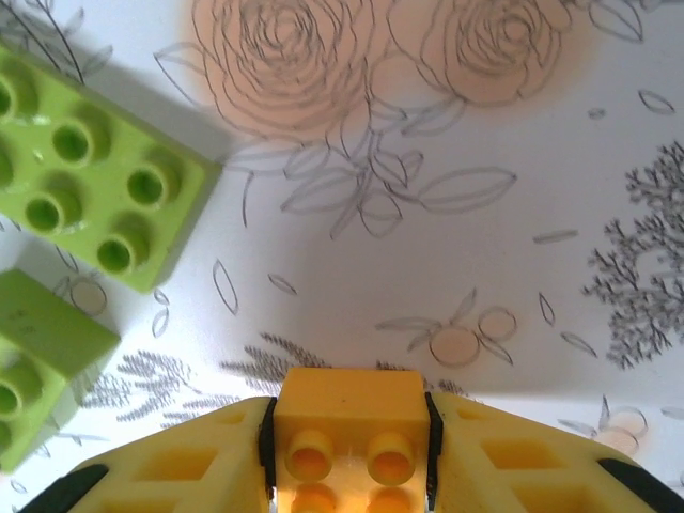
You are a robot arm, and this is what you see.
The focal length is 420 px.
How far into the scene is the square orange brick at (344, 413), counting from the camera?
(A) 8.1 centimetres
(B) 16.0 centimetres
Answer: A
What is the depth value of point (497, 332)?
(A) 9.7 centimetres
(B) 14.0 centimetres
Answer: A
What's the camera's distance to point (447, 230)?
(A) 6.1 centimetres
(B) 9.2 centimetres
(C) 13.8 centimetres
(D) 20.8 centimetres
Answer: B
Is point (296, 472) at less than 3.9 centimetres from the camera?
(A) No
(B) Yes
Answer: A
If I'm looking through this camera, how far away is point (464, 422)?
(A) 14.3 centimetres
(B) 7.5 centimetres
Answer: B
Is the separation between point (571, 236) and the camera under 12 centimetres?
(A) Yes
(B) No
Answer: A
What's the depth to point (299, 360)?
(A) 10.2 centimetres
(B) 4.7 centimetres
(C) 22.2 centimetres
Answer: A
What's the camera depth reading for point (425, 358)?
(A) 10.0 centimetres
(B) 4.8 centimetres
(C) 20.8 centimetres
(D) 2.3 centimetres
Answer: A
